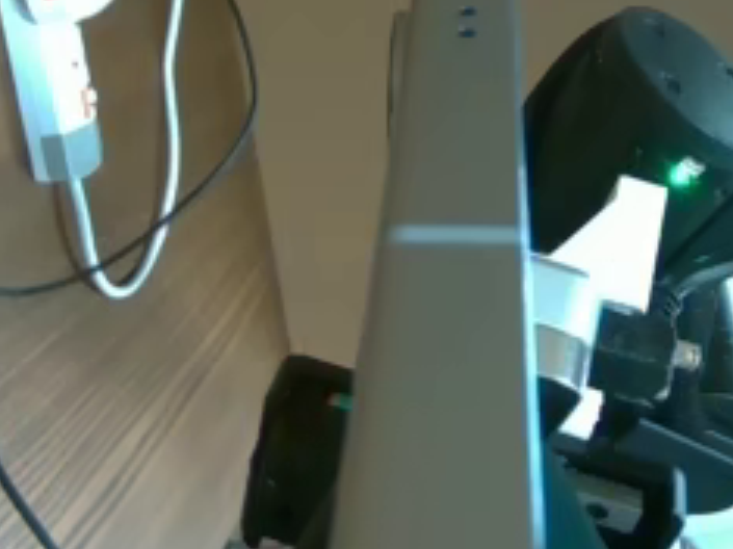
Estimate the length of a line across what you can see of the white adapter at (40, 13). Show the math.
True size ≈ 6.1 cm
Opposite edges: (2, 21), (107, 1)
Size in pixels = √((107 - 2)² + (21 - 1)²) = 107 px
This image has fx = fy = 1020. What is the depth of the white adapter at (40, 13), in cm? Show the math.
Distance = focal length · true size / size in pixels = 1020 · 6.1 / 107 = 58.1 cm
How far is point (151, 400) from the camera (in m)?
0.754
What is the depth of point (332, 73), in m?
1.022
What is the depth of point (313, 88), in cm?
102.7
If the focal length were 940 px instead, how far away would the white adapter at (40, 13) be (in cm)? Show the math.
Distance = focal length · true size / size in pixels = 940 · 6.1 / 107 = 53.6 cm
